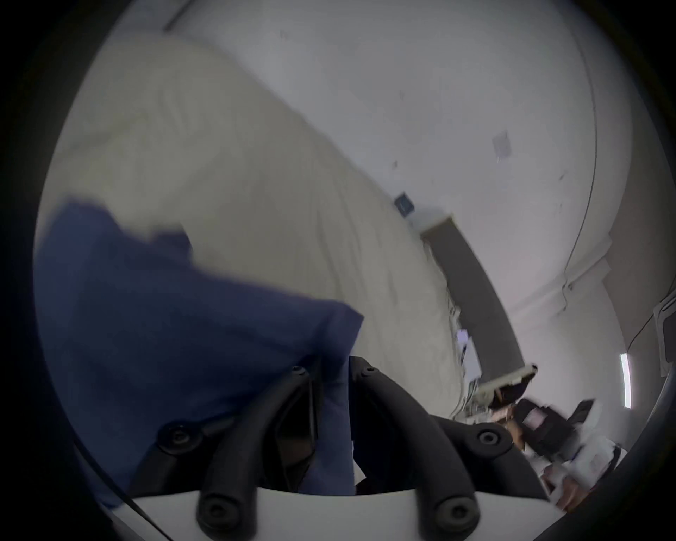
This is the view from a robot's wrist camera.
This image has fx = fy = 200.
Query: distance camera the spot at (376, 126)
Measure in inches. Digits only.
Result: 34.4
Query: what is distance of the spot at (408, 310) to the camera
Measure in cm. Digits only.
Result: 47.1
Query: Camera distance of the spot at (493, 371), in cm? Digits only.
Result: 70.5
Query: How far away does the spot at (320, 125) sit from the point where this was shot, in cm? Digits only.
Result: 84.7
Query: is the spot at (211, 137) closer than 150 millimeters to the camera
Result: no
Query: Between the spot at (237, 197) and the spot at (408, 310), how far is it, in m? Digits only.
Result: 0.437
